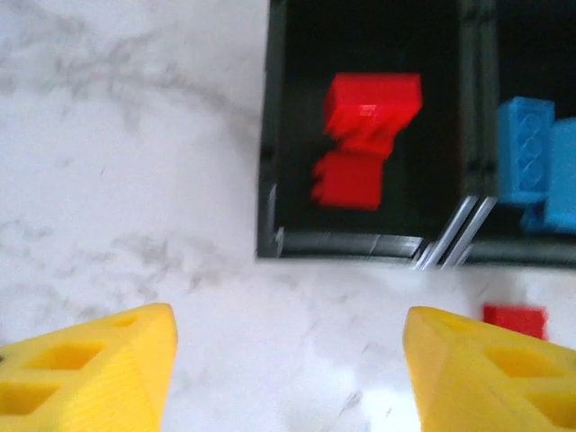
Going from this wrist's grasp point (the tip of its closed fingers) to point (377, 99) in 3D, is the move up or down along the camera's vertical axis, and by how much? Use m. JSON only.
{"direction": "up", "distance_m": 0.092}

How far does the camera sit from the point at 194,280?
24.9 cm

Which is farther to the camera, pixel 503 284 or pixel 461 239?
pixel 503 284

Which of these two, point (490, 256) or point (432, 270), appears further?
point (432, 270)

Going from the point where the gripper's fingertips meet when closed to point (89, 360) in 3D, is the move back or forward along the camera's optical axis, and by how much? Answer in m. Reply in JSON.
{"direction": "back", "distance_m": 0.025}

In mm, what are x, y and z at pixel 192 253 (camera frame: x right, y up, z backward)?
(-67, -28, -251)

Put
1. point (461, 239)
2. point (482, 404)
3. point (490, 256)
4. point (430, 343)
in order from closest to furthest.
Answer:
point (482, 404)
point (430, 343)
point (461, 239)
point (490, 256)

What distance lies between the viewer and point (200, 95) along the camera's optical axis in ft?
0.866

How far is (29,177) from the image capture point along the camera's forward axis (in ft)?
0.809

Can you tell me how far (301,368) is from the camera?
0.816 ft

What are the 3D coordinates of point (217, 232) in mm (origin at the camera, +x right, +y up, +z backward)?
(-50, -13, -254)

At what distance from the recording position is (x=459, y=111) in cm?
19.8

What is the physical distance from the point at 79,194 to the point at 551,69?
0.376 metres

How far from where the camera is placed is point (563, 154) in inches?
8.77

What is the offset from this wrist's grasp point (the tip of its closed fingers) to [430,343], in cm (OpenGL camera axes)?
(3.2, 0.0, 1.6)

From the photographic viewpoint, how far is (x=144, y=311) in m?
0.086

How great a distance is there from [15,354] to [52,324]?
0.208 m

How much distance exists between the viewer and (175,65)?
0.265 meters

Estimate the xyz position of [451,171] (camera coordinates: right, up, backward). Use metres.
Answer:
(0.095, 0.025, -0.203)

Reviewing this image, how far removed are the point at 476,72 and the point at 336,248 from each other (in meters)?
0.130

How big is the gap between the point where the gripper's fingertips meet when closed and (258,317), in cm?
16.2

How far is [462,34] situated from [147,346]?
222 millimetres

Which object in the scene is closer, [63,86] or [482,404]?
[482,404]

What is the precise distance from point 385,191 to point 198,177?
13.9 cm

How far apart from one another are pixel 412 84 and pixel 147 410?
19.0 centimetres

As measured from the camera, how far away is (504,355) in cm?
7.0

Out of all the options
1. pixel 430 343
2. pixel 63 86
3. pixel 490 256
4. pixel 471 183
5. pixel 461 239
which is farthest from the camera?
pixel 63 86
